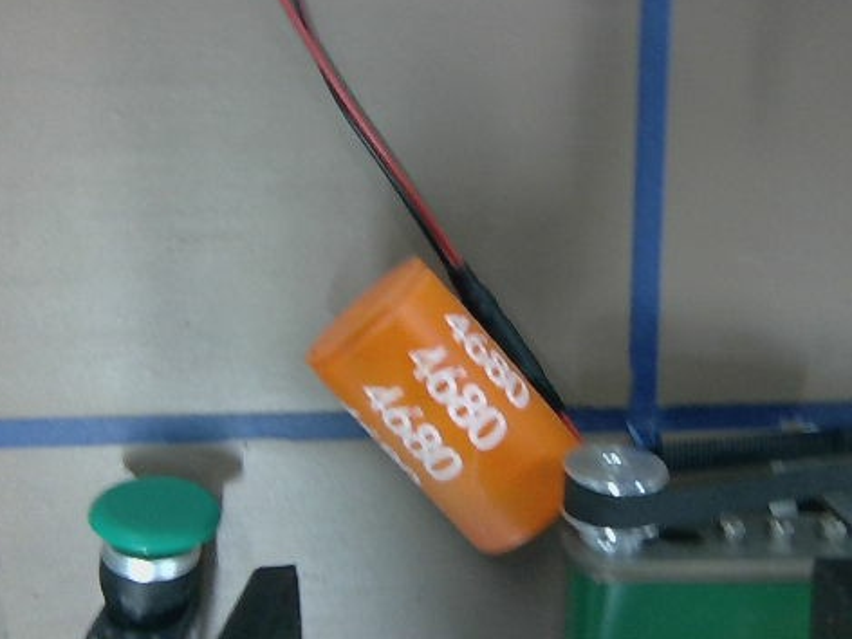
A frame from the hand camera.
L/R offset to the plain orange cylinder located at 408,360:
left by 0.034 m
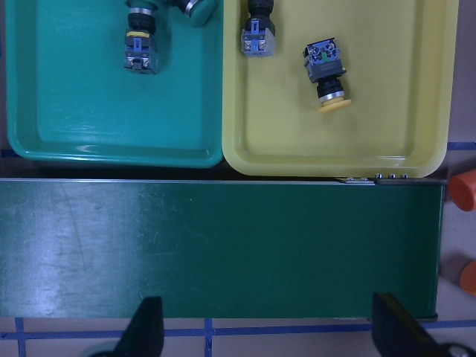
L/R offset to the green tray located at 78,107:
left by 0.206 m
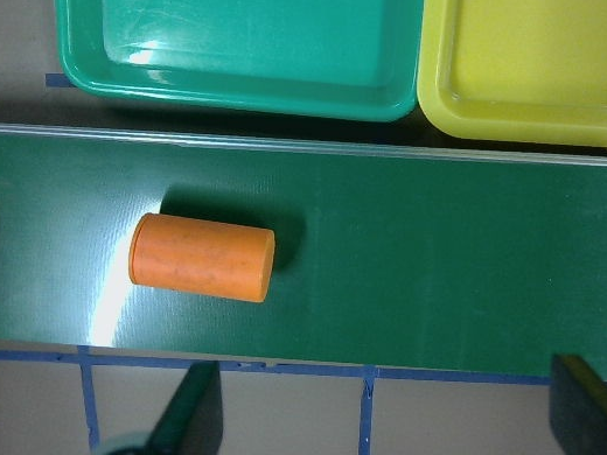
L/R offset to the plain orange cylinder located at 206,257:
left by 0.093 m
